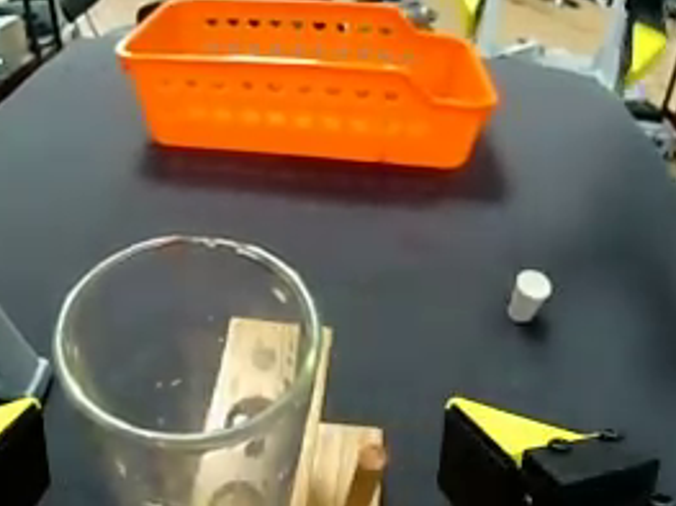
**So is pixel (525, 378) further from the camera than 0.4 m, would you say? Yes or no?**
No

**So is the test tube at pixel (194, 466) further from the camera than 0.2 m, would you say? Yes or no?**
No

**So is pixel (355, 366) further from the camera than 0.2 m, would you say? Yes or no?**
Yes

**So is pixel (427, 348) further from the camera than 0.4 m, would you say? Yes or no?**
No

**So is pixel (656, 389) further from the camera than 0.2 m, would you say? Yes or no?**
Yes

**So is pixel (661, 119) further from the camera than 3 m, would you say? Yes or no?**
No

